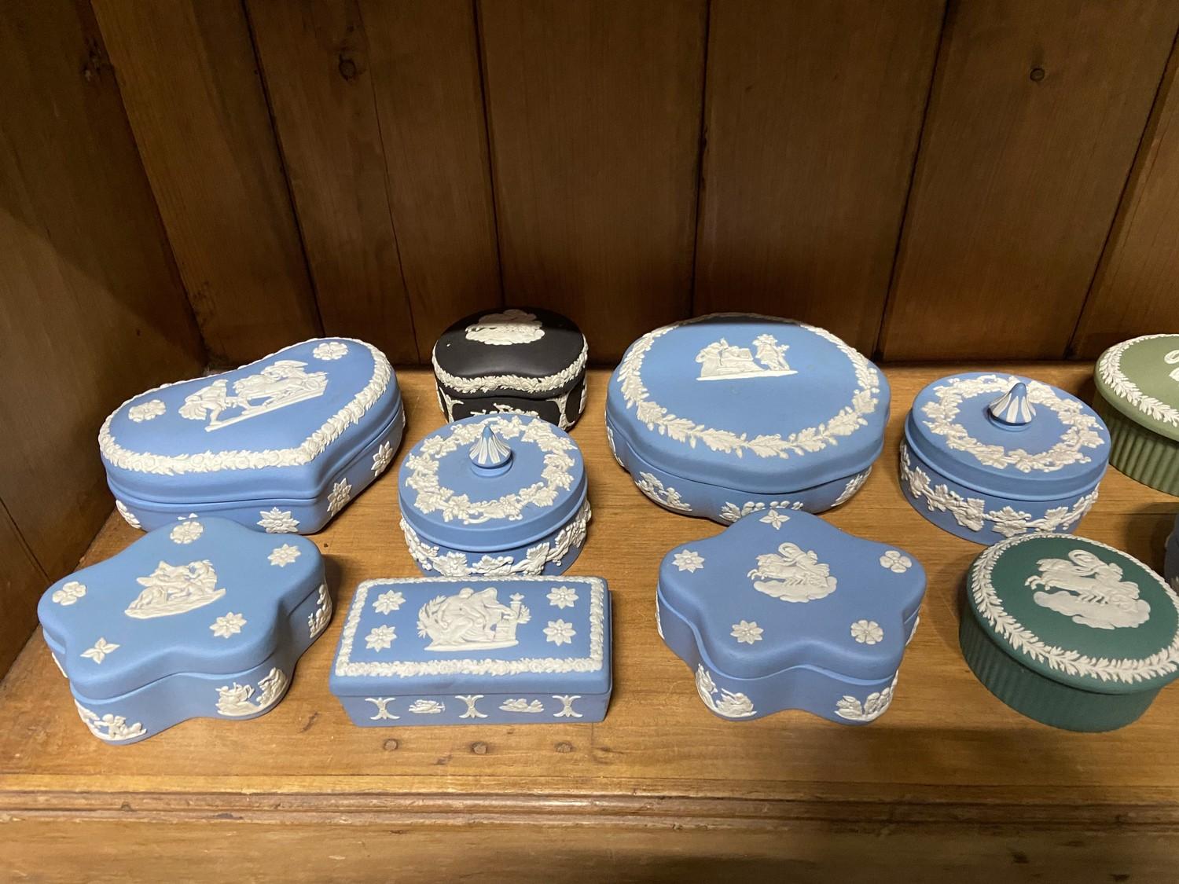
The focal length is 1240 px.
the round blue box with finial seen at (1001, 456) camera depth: 20.5 in
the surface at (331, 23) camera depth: 21.3 in
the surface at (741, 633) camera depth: 18.1 in
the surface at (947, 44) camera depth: 21.1 in
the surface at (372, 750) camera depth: 18.5 in
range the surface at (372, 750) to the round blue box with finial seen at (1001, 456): 11.1 in
